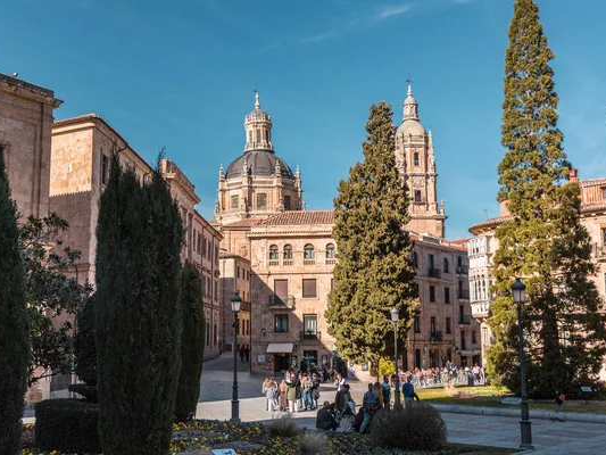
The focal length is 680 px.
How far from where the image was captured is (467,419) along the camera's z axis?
923 inches

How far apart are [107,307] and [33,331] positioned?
577 centimetres

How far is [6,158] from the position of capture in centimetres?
2538

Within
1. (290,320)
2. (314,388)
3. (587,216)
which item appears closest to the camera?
(314,388)

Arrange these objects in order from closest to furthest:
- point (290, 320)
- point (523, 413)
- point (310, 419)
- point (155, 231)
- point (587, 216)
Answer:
1. point (155, 231)
2. point (523, 413)
3. point (310, 419)
4. point (587, 216)
5. point (290, 320)

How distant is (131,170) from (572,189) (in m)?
21.7

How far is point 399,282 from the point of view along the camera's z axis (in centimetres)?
3888

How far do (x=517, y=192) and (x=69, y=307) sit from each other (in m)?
19.3

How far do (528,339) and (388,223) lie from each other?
516 inches

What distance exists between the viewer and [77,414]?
12809mm

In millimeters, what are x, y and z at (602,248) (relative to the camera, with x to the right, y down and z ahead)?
(16353, 1152, 37419)

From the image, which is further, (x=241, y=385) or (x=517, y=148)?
(x=241, y=385)

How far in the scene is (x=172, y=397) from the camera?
1054 cm

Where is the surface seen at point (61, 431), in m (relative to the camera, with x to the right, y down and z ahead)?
(-4.57, 3.87, 12.80)

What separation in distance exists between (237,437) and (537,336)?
16.4 meters

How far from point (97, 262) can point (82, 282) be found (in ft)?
70.8

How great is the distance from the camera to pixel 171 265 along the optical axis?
10.7 m

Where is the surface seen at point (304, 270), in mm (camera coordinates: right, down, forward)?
(86, 3345, 53228)

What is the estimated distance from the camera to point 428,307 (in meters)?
59.7

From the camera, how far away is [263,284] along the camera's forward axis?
172 ft

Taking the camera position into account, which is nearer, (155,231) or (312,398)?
(155,231)

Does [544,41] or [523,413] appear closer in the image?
[523,413]

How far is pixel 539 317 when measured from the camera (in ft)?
88.8
